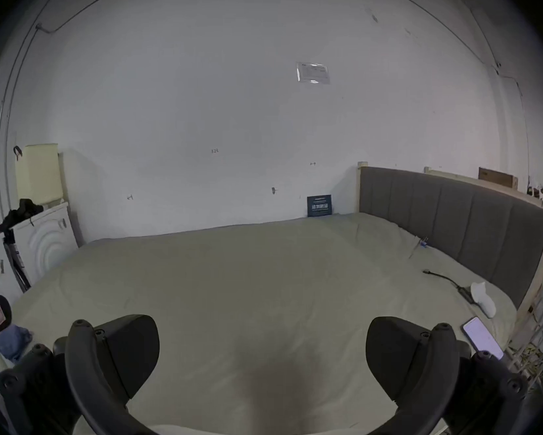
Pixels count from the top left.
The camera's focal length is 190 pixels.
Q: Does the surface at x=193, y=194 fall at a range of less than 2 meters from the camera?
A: yes
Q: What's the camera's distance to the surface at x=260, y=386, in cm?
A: 24.0 centimeters.
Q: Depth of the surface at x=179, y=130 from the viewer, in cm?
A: It's about 97.7 centimeters away.
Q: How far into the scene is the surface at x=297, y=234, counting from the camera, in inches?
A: About 35.2 inches.
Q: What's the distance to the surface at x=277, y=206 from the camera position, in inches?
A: It's roughly 47.3 inches from the lens.
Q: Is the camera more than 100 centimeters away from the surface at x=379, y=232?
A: no
